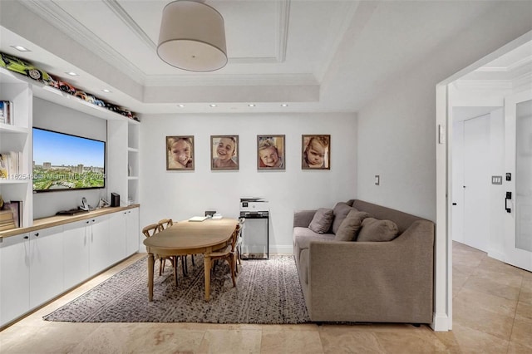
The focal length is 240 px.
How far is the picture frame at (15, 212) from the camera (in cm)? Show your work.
Edges: (16, 200), (16, 227)
True span ≈ 26.0 cm
Span in the image = 227 - 200 = 27 px
Depth = focal length * true span / span in the image = 240 * 26.0 / 27 = 231.1 cm
